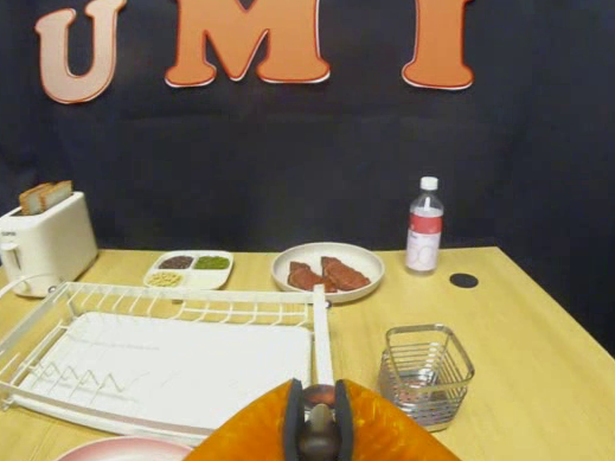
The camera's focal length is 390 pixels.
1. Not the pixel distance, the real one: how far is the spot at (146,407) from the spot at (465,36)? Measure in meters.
Around 0.89 m.
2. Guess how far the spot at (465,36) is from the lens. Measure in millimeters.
It's roughly 657 mm from the lens.
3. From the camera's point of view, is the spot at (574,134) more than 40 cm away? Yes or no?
Yes
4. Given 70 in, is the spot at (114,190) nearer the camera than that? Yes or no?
Yes
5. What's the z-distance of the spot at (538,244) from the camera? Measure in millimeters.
Looks like 795 mm.
